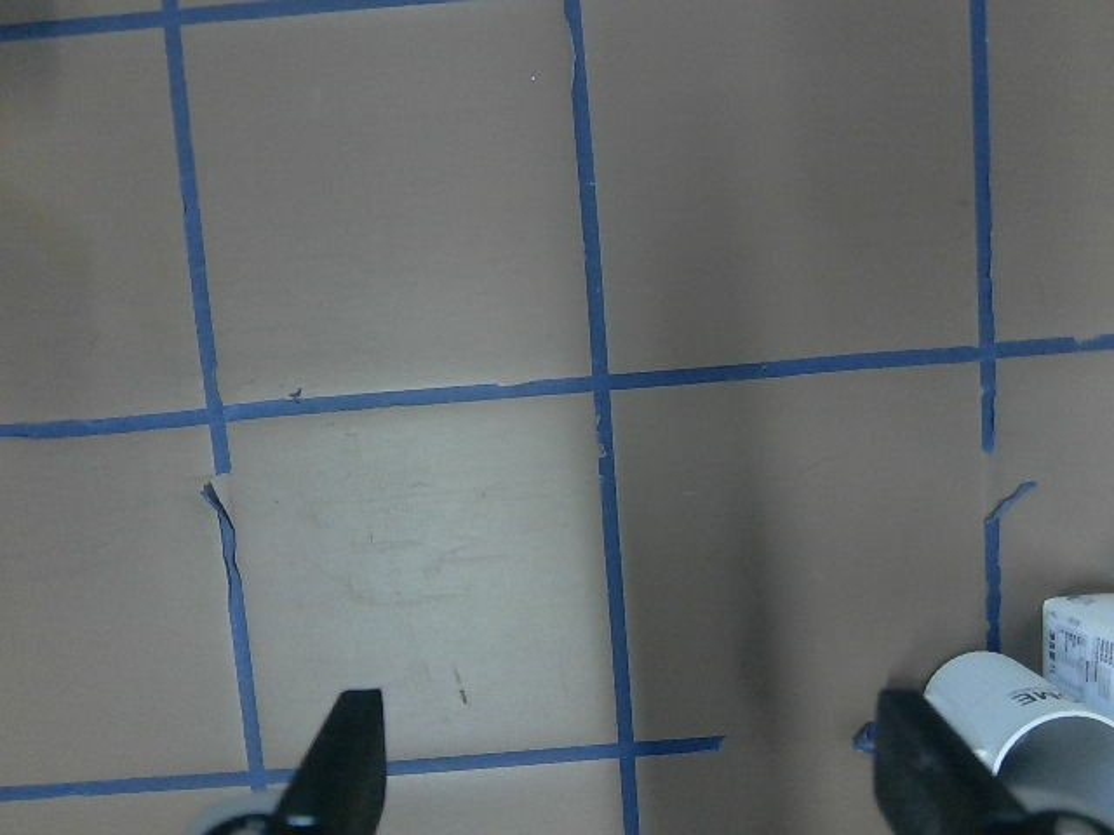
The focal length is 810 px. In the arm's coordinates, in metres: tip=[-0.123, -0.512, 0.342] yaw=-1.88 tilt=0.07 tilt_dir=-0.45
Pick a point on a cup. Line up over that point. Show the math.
Cup: pixel (1027, 721)
Spot straight below the gripper: (580, 487)
Gap right in the picture: about 0.235 m
Gap up in the picture: about -0.120 m
Picture right, in the arm's axes = (cos(yaw), sin(yaw)) = (cos(-1.88), sin(-1.88)) = (-0.304, -0.953)
Picture up, in the arm's axes = (-sin(yaw), cos(yaw)) = (0.953, -0.304)
Move = gap right * picture right + gap up * picture up = 0.235 * (-0.304, -0.953) + (-0.120) * (0.953, -0.304) = (-0.186, -0.187) m
Target = tip + move = (-0.123, -0.512) + (-0.186, -0.187) = (-0.309, -0.699) m
Distance to move = sqrt((-0.186)^2 + (-0.187)^2) = 0.264 m
Lined up before the move (within 0.02 m)? 0.264 >= 0.02, so no
